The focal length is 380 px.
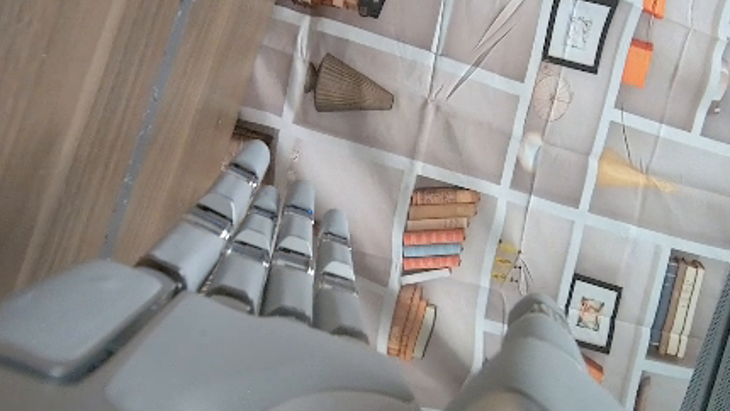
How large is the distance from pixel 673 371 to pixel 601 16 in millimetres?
565

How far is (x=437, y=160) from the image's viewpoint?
1.957 ft

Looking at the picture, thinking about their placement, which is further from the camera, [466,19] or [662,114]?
[662,114]

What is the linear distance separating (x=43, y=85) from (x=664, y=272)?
2.751 feet

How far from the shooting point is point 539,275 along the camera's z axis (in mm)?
634

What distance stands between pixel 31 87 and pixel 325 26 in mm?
448

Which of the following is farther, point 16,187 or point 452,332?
point 452,332

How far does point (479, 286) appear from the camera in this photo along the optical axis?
618mm

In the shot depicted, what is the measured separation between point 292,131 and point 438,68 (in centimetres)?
23.7

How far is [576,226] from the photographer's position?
2.099ft

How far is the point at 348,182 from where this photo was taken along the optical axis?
576mm

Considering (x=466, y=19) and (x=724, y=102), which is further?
(x=724, y=102)

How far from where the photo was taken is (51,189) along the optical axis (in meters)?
0.20

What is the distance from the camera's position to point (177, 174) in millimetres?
371

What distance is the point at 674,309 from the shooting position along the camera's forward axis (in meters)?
0.68

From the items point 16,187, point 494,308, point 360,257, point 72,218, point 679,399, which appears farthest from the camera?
point 679,399

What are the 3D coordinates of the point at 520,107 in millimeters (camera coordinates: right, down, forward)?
(239, -138, 615)

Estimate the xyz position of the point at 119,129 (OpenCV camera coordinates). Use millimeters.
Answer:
(-166, -47, 246)

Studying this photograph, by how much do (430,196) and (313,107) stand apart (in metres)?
0.22

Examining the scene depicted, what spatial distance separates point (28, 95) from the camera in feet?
0.54

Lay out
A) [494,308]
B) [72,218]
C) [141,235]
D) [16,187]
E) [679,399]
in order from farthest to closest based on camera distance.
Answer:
[679,399]
[494,308]
[141,235]
[72,218]
[16,187]

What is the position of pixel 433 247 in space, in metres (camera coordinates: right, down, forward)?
(0.107, 0.063, 0.605)

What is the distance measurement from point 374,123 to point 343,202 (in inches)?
4.74
